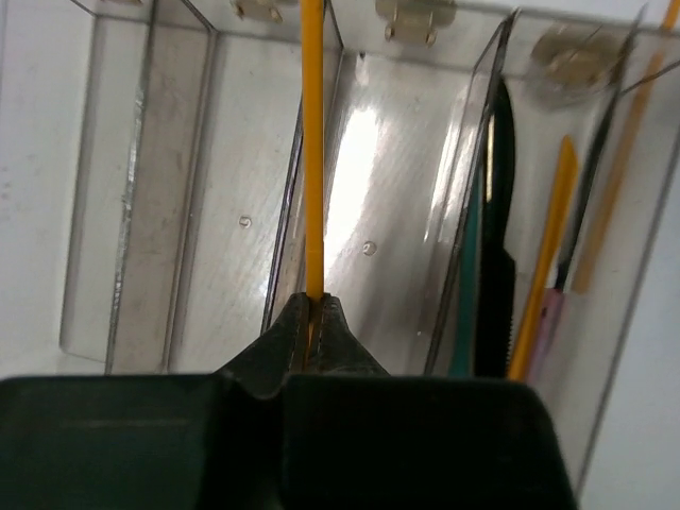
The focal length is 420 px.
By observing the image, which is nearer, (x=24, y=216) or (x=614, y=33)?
(x=614, y=33)

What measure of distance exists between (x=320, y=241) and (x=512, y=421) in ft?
0.321

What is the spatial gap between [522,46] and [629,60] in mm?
46

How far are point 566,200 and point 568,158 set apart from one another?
0.075 ft

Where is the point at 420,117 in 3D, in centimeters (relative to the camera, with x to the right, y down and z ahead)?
(5.0, -8.1, 23.8)

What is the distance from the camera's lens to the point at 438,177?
9.46 inches

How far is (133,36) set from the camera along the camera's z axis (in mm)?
255

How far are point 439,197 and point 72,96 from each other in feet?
0.758

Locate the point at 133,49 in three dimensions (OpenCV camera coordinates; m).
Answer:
(-0.123, -0.130, 0.256)

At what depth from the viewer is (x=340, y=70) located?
0.241 metres

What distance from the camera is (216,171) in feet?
0.842

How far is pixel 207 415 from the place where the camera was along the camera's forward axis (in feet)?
0.121

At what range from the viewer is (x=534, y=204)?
234 millimetres

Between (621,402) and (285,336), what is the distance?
0.772 feet

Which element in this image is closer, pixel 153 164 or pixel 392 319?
pixel 153 164

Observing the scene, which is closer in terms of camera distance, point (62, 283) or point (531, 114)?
point (531, 114)

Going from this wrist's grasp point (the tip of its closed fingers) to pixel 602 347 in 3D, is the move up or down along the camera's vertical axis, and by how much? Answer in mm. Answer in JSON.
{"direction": "down", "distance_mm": 35}

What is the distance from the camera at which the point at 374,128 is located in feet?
0.795

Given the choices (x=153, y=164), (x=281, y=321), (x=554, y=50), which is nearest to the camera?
(x=281, y=321)

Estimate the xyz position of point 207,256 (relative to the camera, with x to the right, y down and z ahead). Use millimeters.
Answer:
(-78, -2, 263)

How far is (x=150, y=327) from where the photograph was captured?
24.7 cm

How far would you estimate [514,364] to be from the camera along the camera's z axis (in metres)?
0.238

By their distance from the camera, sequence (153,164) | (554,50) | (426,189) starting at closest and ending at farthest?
(554,50) → (153,164) → (426,189)

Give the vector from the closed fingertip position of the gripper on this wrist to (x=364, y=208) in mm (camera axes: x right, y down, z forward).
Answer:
(25, -46, 98)

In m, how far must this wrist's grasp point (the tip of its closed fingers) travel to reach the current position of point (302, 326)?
0.039

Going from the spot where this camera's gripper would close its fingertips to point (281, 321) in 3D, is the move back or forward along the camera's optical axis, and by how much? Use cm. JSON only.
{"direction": "back", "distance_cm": 3.4}

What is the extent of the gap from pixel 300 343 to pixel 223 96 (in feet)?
0.664
